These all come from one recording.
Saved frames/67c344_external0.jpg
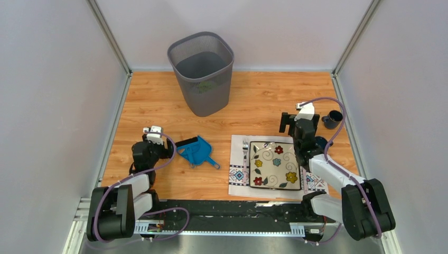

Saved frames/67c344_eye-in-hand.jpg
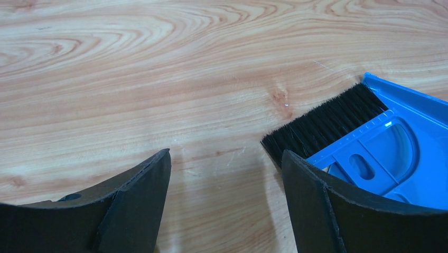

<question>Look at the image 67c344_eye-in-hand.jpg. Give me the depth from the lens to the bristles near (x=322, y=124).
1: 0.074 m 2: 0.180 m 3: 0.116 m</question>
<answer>2</answer>
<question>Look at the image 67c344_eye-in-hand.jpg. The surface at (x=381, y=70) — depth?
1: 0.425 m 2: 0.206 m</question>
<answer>2</answer>
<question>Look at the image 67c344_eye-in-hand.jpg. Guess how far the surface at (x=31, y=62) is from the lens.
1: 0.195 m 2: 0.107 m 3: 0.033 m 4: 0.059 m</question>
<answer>1</answer>
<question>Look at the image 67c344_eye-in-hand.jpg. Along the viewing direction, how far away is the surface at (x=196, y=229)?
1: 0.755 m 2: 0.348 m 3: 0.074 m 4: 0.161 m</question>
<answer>4</answer>
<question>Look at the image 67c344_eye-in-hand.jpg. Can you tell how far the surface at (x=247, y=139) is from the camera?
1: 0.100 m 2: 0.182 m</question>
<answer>2</answer>
